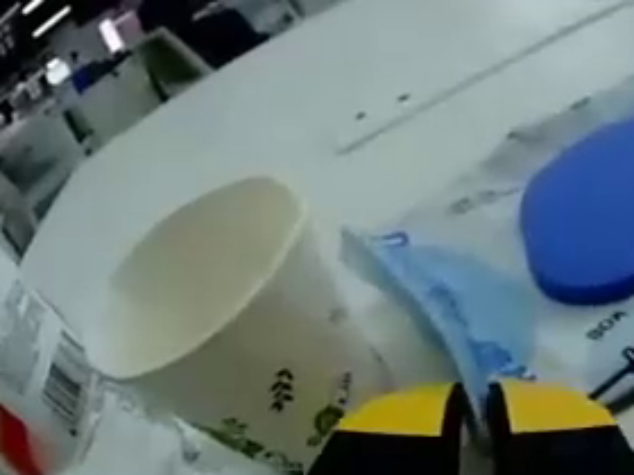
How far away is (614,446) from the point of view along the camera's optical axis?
0.224 feet

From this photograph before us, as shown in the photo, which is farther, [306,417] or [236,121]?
[236,121]

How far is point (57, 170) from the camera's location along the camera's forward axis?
2.358 m

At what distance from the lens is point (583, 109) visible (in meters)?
0.193

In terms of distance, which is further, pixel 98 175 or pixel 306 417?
pixel 98 175

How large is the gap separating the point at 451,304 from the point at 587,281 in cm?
4.5

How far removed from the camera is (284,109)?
1.455 ft

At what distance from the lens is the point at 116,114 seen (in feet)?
13.121

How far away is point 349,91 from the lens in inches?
15.76

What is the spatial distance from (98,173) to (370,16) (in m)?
0.463

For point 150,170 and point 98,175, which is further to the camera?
point 98,175

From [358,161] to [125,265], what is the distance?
184 millimetres

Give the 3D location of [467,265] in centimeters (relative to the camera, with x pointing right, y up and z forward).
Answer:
(5.3, -1.1, 16.5)

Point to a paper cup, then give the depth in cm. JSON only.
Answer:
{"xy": [232, 324], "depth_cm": 9.7}

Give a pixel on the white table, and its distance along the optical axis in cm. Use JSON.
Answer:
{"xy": [435, 75], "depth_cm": 33.9}

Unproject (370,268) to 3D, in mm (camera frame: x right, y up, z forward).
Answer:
(19, -11, 174)

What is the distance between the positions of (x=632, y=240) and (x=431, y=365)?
0.265ft

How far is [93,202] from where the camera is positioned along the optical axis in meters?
0.565

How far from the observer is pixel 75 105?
3901mm
